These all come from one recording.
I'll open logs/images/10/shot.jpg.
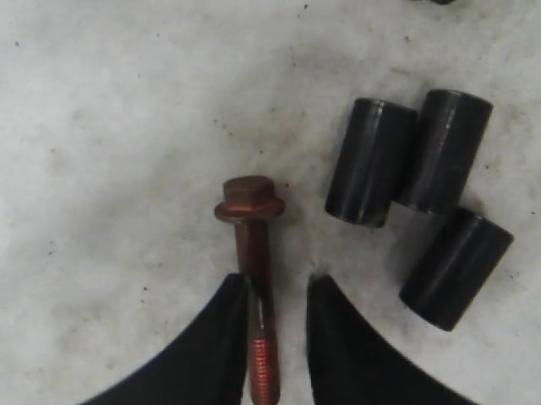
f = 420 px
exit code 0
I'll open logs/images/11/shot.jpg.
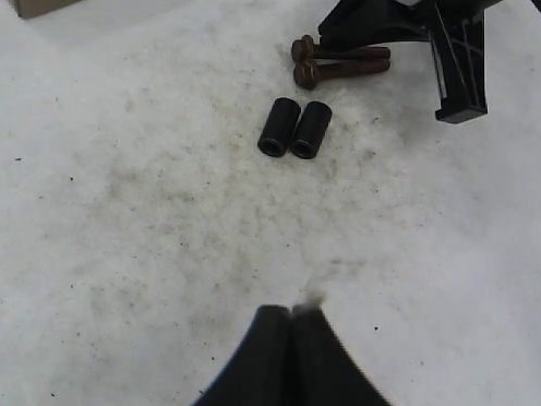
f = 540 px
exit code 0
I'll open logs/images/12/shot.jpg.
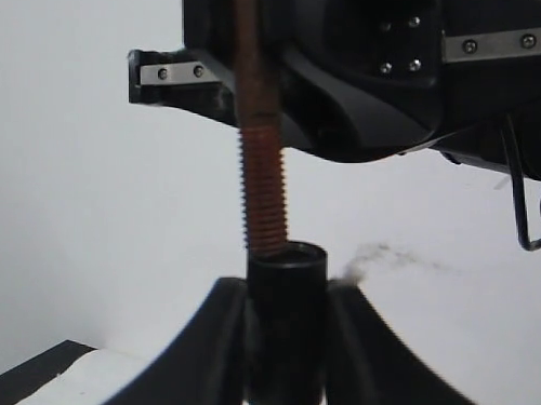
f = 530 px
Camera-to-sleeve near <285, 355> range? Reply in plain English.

Its depth is about 11.1 cm.

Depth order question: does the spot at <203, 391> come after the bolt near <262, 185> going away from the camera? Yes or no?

No.

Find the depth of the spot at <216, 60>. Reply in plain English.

I'd estimate 11.5 cm.

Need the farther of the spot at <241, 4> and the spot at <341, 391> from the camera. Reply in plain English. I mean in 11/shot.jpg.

The spot at <241, 4> is deeper.

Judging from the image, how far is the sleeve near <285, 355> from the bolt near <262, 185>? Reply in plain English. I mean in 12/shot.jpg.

About 3.5 cm, straight-line.

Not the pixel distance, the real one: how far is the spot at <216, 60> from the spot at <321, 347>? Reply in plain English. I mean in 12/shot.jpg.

Somewhere around 6.5 cm.

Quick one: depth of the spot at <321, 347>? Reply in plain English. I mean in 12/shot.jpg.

It's about 11.3 cm away.

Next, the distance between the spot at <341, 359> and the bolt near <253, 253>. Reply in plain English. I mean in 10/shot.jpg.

~4.6 cm

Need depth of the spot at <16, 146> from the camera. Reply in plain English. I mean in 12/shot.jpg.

I'd say 80.3 cm.

